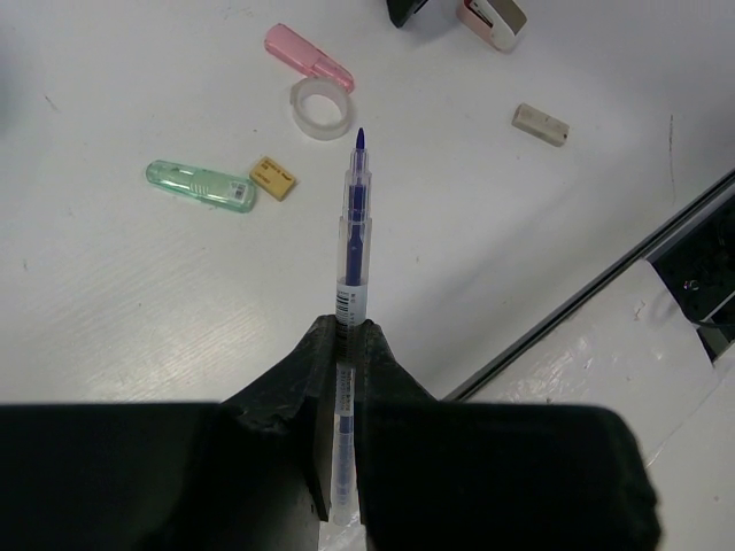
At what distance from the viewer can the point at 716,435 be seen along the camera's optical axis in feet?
1.40

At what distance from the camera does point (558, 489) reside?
3.0cm

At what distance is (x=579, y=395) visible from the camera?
1.321 feet

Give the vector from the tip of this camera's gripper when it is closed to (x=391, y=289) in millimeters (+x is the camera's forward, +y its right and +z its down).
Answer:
(237, 26, -8)

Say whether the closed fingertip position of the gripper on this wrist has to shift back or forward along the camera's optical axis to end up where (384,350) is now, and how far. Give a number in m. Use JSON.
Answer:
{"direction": "back", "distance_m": 0.038}

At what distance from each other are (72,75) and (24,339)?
21.4cm

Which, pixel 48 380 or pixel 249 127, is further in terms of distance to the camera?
pixel 249 127

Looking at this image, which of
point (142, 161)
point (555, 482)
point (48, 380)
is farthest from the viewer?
point (142, 161)

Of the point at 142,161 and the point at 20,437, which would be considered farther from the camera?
the point at 142,161

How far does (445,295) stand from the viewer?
39.6 cm

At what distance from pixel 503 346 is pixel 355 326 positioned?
29.5 cm

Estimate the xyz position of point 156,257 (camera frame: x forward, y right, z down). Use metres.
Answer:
(0.355, -0.166, -0.017)

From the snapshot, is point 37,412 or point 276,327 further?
point 276,327

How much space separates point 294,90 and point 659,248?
0.38m

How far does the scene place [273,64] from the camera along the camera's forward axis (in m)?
0.40

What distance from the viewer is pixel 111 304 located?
13.52 inches

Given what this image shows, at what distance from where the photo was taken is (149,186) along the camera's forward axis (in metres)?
0.36

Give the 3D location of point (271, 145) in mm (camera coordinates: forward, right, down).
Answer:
(386, -82, -115)

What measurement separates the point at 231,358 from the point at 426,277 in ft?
0.58

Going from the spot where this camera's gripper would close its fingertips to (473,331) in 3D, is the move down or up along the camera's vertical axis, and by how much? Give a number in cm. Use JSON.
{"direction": "down", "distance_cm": 2.9}

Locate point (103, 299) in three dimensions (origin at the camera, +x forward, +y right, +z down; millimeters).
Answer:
(343, -202, 15)

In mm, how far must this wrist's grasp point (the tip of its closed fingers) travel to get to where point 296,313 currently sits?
226

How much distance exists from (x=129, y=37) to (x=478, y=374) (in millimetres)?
414

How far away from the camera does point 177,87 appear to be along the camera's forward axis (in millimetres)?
379

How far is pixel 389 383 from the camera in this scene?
90 mm

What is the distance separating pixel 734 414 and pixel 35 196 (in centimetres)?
65.1

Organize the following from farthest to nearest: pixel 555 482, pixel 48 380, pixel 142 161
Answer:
pixel 142 161, pixel 48 380, pixel 555 482
